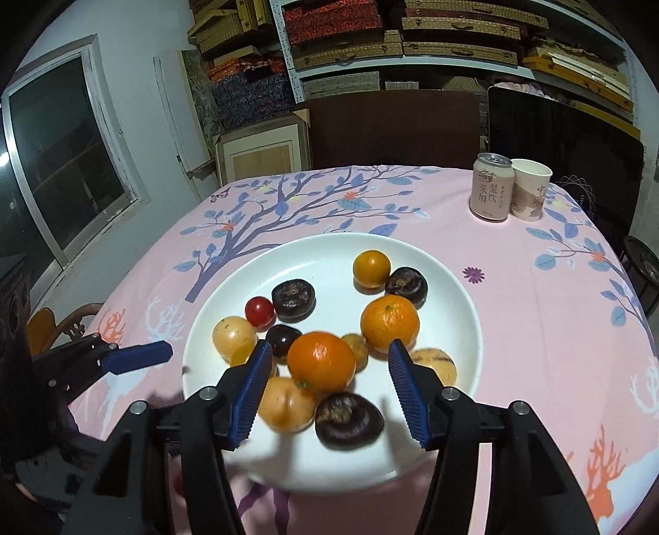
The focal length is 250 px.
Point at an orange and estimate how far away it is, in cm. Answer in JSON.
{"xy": [390, 318], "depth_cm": 18.1}
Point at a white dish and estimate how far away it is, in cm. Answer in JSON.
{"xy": [298, 463], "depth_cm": 14.3}
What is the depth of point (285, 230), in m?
0.382
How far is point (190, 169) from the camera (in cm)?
126.0
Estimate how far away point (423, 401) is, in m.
0.074
